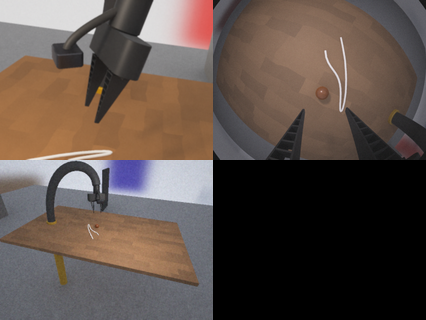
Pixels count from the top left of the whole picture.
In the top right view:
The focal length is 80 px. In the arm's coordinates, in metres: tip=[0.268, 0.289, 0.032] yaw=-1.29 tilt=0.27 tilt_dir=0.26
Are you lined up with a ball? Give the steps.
Ball: pixel (322, 93)
Spot straight below the gripper: (321, 92)
Gap right in the picture ≈ 0.002 m
Gap up in the picture ≈ -0.001 m
Picture right, in the arm's axes = (cos(yaw), sin(yaw)) = (cos(-1.29), sin(-1.29)) = (0.277, -0.961)
Picture up, in the arm's axes = (-sin(yaw), cos(yaw)) = (0.961, 0.277)
Move = gap right * picture right + gap up * picture up = 0.002 * (0.277, -0.961) + (-0.001) * (0.961, 0.277) = (0.000, -0.002) m
Target = tip + move = (0.268, 0.289) + (0.000, -0.002) = (0.268, 0.287) m
Length of the move = sqrt(0.000^2 + (-0.002)^2) = 0.002 m
Lined up (within 0.02 m)? 0.002 < 0.02, so yes
